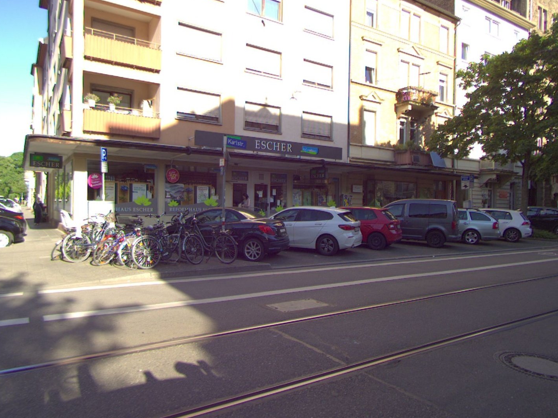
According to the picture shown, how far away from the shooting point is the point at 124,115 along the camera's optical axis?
15233 millimetres

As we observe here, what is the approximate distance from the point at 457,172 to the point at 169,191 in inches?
750

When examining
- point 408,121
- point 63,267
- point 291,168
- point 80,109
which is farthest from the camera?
point 408,121

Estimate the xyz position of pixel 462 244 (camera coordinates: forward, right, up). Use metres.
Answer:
(16.07, 7.28, -1.34)

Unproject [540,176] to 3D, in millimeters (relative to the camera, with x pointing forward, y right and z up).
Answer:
(33016, 21037, 2548)

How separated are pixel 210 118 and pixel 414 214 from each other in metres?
9.90

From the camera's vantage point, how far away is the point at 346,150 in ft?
76.6

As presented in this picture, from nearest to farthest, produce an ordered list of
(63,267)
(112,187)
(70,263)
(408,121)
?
(63,267) → (70,263) → (112,187) → (408,121)

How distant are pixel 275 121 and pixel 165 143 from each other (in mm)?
7460

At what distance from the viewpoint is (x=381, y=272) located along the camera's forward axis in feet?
28.7

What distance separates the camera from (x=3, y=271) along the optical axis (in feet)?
24.8

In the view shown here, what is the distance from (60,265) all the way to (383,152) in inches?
831

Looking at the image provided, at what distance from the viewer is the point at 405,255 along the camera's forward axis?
40.6 feet

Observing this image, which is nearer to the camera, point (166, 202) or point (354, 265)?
point (354, 265)

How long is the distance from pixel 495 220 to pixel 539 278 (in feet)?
30.5

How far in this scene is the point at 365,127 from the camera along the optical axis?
24519 mm

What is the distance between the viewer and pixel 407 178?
26.8 m

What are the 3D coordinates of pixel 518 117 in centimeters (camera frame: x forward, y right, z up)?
(1884, 1107, 409)

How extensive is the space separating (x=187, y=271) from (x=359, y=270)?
12.8 feet

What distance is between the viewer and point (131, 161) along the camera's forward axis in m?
17.8

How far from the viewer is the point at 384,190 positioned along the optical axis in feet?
103

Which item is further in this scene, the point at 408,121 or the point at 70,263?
the point at 408,121

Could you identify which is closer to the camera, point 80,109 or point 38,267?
point 38,267
